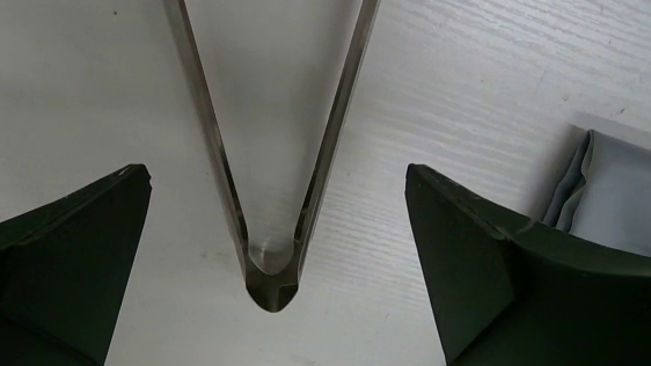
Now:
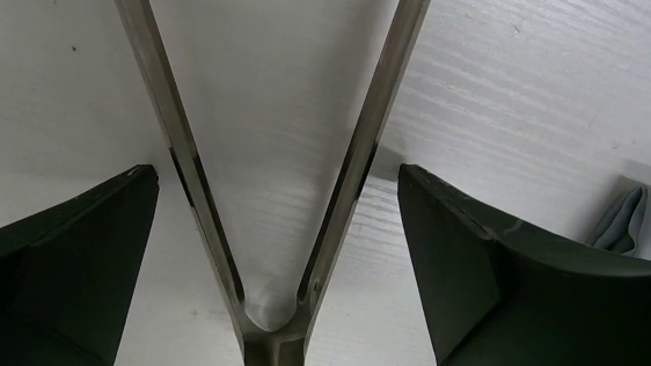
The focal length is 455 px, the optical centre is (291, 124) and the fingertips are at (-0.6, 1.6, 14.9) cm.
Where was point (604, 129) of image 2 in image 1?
[553, 83]
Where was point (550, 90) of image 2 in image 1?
[504, 48]
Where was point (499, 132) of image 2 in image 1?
[464, 86]
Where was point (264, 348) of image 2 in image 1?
[265, 292]
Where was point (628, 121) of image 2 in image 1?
[573, 75]
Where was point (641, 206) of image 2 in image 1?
[590, 149]
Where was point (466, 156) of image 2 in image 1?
[436, 106]
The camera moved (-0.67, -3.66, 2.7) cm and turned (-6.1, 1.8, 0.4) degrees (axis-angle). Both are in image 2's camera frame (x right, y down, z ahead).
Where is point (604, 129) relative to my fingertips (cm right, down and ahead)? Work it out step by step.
Match in image 1: (553, 83)
Lens distortion: small
With the camera's turn undone = (553, 83) rotated by (6.1, -1.8, -0.4) degrees = (538, 33)
Shift in y = 33 - 129 = -96 px
Pixels from centre = 33 - 124 = -91 px
Depth = (focal length * move down - pixels from centre * move ahead) / shift = (455 * (-3.66) - (-91) * 2.7) / (-96) = (-1665.3 - (-245.7)) / (-96) = -1419.6 / (-96) = 14.8 cm
Right of the camera = (x - centre x) * depth / focal length = (604 - 291) * 14.8 / 455 = 10.2 cm
Down from the camera = (y - centre y) * depth / focal length = (129 - 124) * 14.8 / 455 = 0.2 cm
Offset = (right, down, depth) - fingertips = (10.2, 0.2, 14.8) - (-0.6, 1.6, 14.9) = (10.8, -1.4, -0.1) cm
Between the fingers? no
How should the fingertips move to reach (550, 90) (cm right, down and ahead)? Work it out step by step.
Match in image 1: (504, 48)
Lens distortion: small
With the camera's turn undone = (504, 48) rotated by (6.1, -1.8, -0.4) degrees = (491, -3)
Shift in y = -3 - 90 = -93 px
Pixels from centre = -3 - 124 = -127 px
Depth = (focal length * move down - pixels from centre * move ahead) / shift = (455 * (-3.66) - (-127) * 2.7) / (-93) = (-1665.3 - (-342.9)) / (-93) = -1322.4 / (-93) = 14.2 cm
Right of the camera = (x - centre x) * depth / focal length = (550 - 291) * 14.2 / 455 = 8.1 cm
Down from the camera = (y - centre y) * depth / focal length = (90 - 124) * 14.2 / 455 = -1.1 cm
Offset = (right, down, depth) - fingertips = (8.1, -1.1, 14.2) - (-0.6, 1.6, 14.9) = (8.7, -2.7, -0.7) cm
Between the fingers? no
